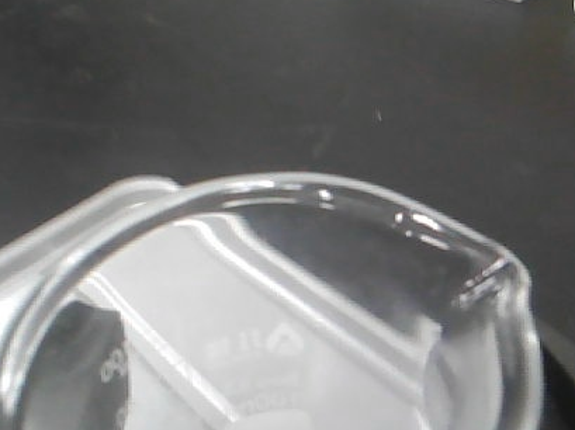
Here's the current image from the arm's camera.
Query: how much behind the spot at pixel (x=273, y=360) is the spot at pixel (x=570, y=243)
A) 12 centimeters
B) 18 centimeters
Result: A
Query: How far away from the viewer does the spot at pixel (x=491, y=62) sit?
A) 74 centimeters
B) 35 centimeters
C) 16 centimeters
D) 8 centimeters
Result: B
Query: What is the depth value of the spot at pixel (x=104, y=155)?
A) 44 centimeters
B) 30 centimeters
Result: B
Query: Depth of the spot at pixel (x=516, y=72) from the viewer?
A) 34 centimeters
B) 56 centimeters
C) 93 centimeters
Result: A
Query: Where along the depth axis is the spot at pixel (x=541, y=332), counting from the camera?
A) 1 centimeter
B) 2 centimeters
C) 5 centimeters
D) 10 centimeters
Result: D
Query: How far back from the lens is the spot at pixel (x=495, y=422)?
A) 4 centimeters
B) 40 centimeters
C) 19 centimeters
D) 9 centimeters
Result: D
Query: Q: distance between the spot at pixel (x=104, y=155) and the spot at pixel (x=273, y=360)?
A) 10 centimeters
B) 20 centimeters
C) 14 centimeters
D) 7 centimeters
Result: B
